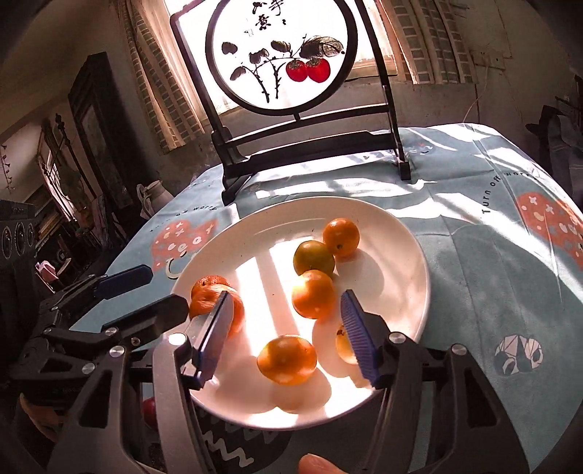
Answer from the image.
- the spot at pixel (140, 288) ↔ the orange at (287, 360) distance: 30.0 centimetres.
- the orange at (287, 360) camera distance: 12.7 centimetres.
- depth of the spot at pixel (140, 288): 30.3 centimetres.
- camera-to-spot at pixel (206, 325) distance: 8.8 centimetres.
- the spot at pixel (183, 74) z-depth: 90.2 centimetres.
